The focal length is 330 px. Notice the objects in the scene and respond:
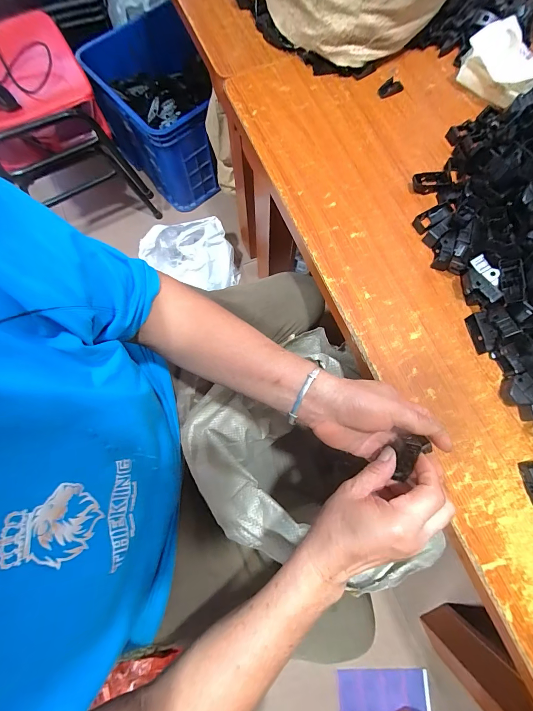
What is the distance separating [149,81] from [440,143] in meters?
0.986

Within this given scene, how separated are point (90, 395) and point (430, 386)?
0.363 metres

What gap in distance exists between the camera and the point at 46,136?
83.6 centimetres

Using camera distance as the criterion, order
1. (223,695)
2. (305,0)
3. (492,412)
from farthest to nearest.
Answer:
(305,0)
(492,412)
(223,695)

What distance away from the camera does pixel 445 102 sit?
511mm

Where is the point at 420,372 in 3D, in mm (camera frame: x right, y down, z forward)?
(188, 21, 397)

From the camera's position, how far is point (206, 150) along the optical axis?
0.997m

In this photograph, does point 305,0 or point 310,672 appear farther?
point 310,672

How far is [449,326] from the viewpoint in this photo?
413 millimetres

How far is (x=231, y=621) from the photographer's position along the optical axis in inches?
11.56

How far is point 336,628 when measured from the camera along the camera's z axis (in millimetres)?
418

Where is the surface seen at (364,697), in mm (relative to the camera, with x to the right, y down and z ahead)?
(239, 830, 789)

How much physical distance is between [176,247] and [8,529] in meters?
0.847

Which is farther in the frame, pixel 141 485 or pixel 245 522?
pixel 245 522

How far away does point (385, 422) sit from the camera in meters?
0.298

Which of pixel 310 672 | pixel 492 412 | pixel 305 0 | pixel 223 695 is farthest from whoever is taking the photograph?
pixel 310 672

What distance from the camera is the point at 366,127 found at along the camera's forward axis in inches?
19.32

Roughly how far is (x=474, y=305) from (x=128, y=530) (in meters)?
0.469

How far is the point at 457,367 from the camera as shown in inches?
15.71

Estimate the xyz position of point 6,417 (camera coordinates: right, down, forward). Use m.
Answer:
(-0.164, 0.039, 0.205)

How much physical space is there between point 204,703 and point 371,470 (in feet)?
0.764

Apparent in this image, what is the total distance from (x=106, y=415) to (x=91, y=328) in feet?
0.245
